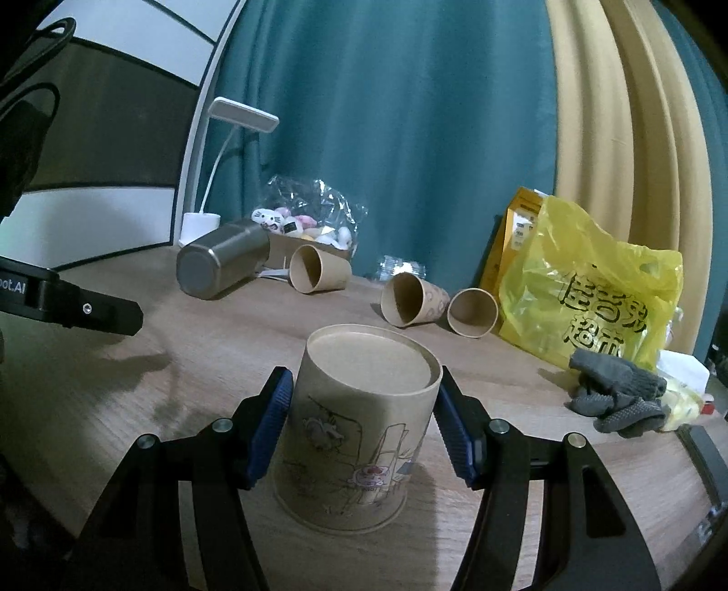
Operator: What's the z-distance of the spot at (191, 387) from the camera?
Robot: 17 cm.
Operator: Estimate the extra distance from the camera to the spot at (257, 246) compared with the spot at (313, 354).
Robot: 29 cm.
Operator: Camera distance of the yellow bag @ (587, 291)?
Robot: 32 cm.
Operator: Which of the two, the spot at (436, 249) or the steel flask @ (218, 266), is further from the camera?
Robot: The spot at (436, 249).
